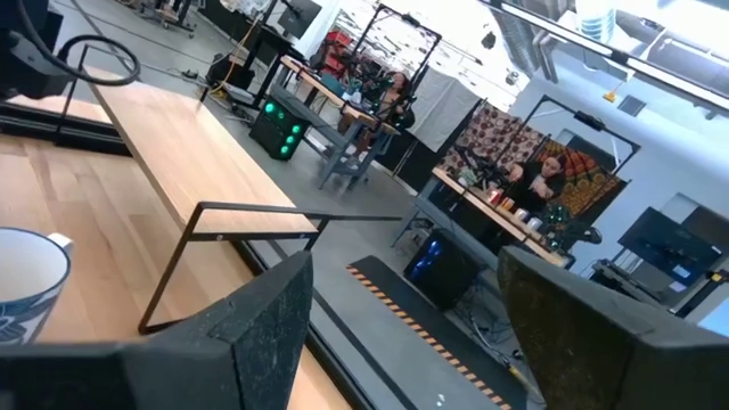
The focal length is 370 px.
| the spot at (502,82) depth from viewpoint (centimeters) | 475.2 |
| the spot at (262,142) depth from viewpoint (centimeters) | 373.7 |
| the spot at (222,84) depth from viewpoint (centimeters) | 426.7 |
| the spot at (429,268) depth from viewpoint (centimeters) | 295.9 |
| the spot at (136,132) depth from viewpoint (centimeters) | 47.7 |
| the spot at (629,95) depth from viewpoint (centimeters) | 416.7 |
